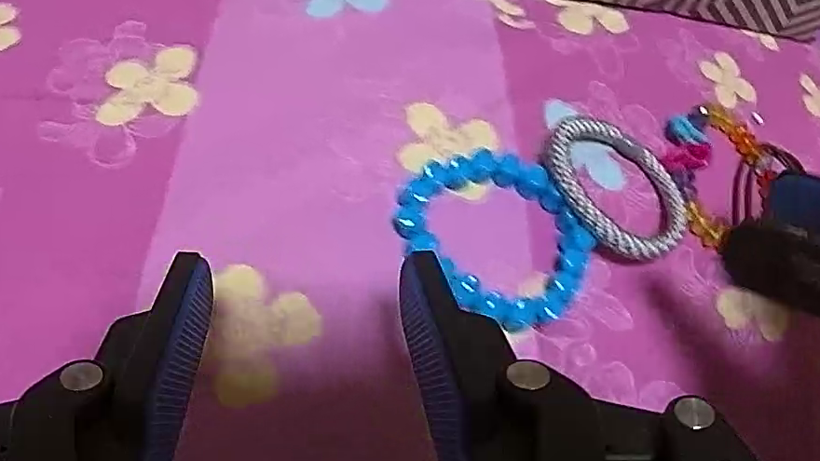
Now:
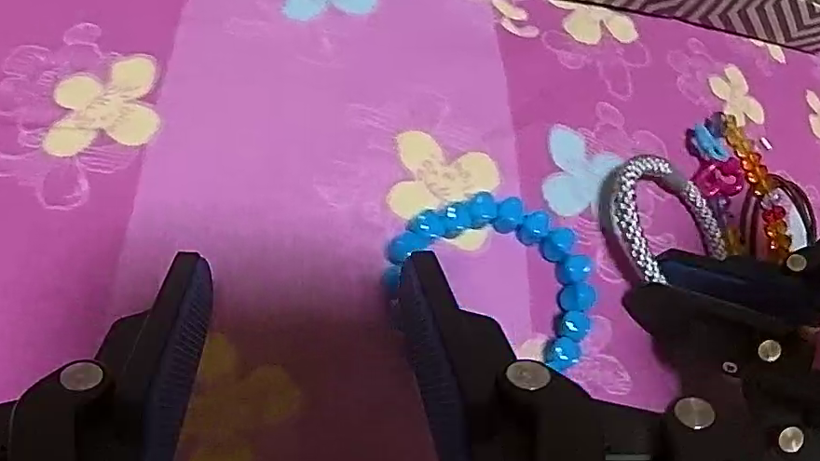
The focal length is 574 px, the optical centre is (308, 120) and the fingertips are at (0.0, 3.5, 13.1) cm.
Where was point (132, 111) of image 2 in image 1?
[175, 89]
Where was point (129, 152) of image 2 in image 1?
[171, 120]
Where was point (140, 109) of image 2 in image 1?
[181, 87]
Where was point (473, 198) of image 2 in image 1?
[475, 154]
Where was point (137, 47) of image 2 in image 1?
[178, 39]
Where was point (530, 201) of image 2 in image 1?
[528, 159]
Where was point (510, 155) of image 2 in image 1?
[508, 123]
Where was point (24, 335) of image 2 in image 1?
[73, 275]
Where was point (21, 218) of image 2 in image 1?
[73, 176]
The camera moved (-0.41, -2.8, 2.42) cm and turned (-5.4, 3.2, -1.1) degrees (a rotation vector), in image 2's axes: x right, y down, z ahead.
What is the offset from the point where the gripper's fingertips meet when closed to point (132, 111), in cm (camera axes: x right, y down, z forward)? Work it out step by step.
Same point in image 1: (175, 89)
Lens distortion: small
Without the rotation = (175, 89) rotated by (5.4, -3.2, 1.1) degrees = (140, 30)
Disparity in y = 30 - 111 = -81 px
Pixels from centre = 30 - 120 = -90 px
Depth = (focal length × move down - pixels from centre × move ahead) / disparity = (574 × (-2.8) - (-90) × 2.42) / (-81) = (-1607.2 - (-217.8)) / (-81) = -1389.4 / (-81) = 17.2 cm
Right of the camera = (x - centre x) × depth / focal length = (132 - 308) × 17.2 / 574 = -5.3 cm
Down from the camera = (y - centre y) × depth / focal length = (111 - 120) × 17.2 / 574 = -0.3 cm
Offset = (right, down, depth) - fingertips = (-5.3, -0.3, 17.2) - (0.0, 3.5, 13.1) = (-5.3, -3.8, 4.1) cm
If I closed now, would that point be between the fingertips? no
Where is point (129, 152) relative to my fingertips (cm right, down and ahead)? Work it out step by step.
Same point in image 1: (171, 120)
Lens distortion: small
Without the rotation = (171, 120) rotated by (5.4, -3.2, 1.1) degrees = (136, 62)
Disparity in y = 62 - 152 = -90 px
Pixels from centre = 62 - 120 = -58 px
Depth = (focal length × move down - pixels from centre × move ahead) / disparity = (574 × (-2.8) - (-58) × 2.42) / (-90) = (-1607.2 - (-140.36)) / (-90) = -1466.84 / (-90) = 16.3 cm
Right of the camera ≈ -5.3 cm
Down from the camera ≈ 0.9 cm
Offset = (right, down, depth) - fingertips = (-5.3, 0.9, 16.3) - (0.0, 3.5, 13.1) = (-5.3, -2.6, 3.2) cm
If I closed now, would that point be between the fingertips? no
